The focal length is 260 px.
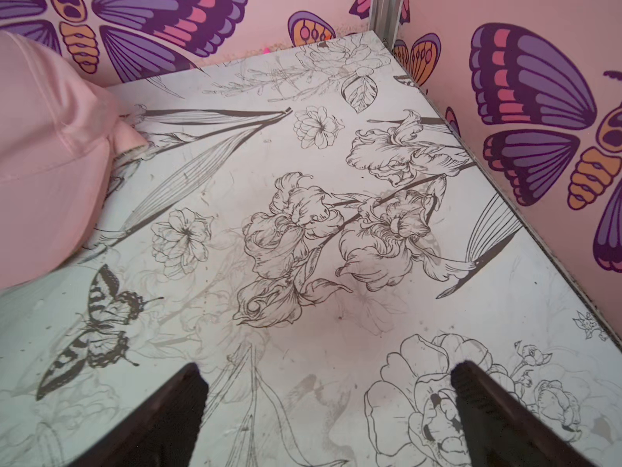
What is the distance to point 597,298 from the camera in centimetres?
21.1

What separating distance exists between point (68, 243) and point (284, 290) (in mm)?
181

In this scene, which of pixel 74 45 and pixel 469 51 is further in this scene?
pixel 74 45

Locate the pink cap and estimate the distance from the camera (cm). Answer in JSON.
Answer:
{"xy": [29, 162], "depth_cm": 22.4}

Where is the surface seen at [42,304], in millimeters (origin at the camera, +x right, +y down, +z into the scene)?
(-215, 53, 226)

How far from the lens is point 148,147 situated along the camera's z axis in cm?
29.7

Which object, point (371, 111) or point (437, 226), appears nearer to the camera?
point (437, 226)

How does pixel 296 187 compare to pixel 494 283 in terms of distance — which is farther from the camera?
pixel 296 187

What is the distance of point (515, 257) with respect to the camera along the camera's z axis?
0.215 metres

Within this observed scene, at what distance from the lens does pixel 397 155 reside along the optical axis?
27.4 cm

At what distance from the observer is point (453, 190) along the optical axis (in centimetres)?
24.9

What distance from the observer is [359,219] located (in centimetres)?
24.3

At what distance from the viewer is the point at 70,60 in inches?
13.60

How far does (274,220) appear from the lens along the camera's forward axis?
0.813ft

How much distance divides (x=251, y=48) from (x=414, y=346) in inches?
16.63

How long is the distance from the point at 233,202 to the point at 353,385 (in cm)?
18.1

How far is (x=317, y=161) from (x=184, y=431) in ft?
0.769

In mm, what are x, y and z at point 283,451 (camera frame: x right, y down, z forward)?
(-17, 129, 171)
